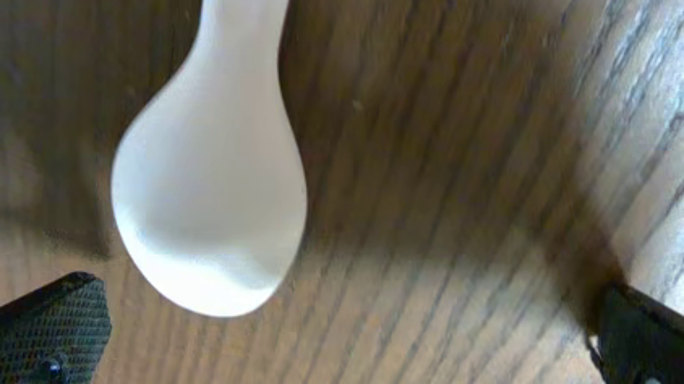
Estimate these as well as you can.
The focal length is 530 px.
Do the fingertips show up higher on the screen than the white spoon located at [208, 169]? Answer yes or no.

No.

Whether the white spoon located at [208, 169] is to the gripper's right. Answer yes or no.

No.

